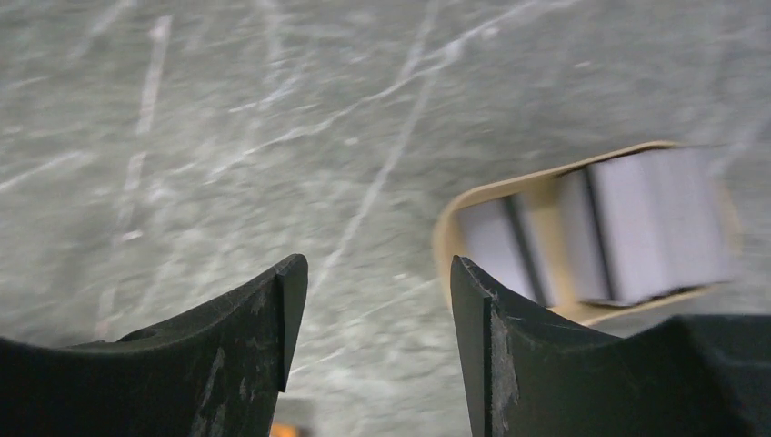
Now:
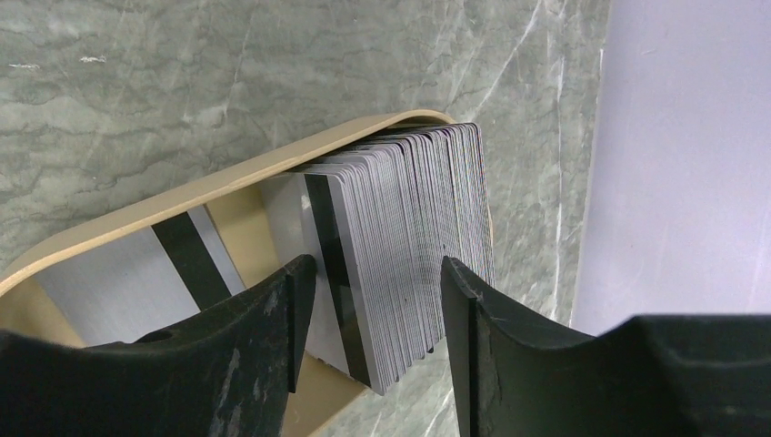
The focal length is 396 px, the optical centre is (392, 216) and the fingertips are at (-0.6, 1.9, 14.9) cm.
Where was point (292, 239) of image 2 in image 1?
[576, 220]
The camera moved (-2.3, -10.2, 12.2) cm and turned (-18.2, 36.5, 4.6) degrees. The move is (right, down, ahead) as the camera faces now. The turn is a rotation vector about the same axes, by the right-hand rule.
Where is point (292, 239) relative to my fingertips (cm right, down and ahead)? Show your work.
Match in image 1: (576, 220)
Lens distortion: small
Without the rotation = (576, 220) rotated by (18.2, -36.5, -4.6) degrees = (306, 86)
Disparity in y = 86 − 239 = -153 px
Pixels from centre = 86 − 216 = -130 px
Depth = (focal length × move down − pixels from centre × move ahead) / disparity = (396 × (-10.2) − (-130) × 12.2) / (-153) = (-4039.2 − (-1586)) / (-153) = -2453.2 / (-153) = 16.0 cm
Right of the camera = (x − centre x) × depth / focal length = (292 − 392) × 16.0 / 396 = -4.0 cm
Down from the camera = (y − centre y) × depth / focal length = (239 − 216) × 16.0 / 396 = 0.9 cm
From the fingertips = (right, down, depth) − fingertips = (-4.0, 0.9, 16.0) − (-0.6, 1.9, 14.9) = (-3.4, -1.0, 1.1) cm
Would the fingertips close on that exact spot? maybe
